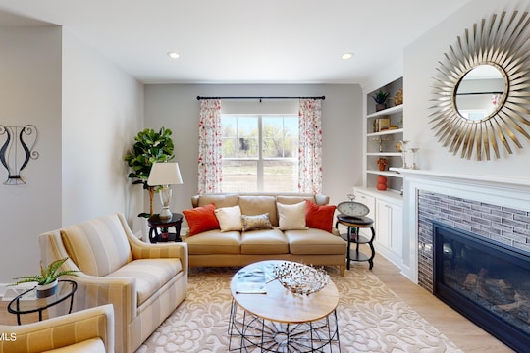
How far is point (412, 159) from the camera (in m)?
3.07
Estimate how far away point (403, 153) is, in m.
3.17
